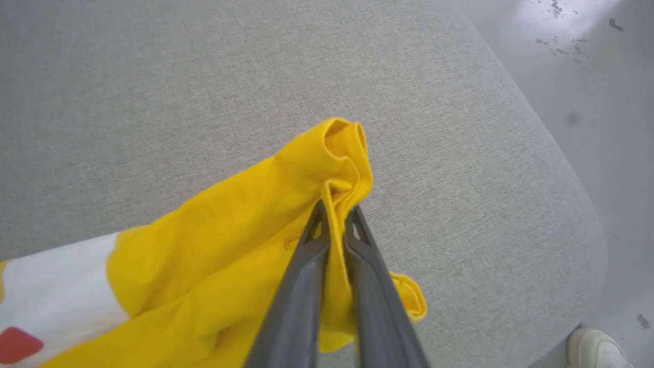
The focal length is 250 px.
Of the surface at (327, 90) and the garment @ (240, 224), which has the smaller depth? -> The garment @ (240, 224).
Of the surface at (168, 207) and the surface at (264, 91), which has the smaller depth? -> The surface at (168, 207).
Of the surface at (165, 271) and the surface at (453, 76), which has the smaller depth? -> The surface at (165, 271).
